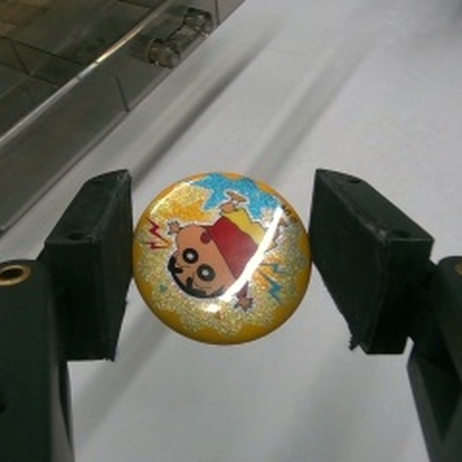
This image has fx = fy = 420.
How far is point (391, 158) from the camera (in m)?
0.219
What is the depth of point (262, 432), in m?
0.154
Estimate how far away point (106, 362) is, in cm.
18.0
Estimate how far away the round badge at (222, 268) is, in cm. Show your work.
True size ≈ 4.2 cm
Edges: (222, 174), (222, 343)
Size in pixels = 343 − 174 = 169 px
Depth = focal length × true size / size in pixels = 420 × 4.2 / 169 = 10.4 cm
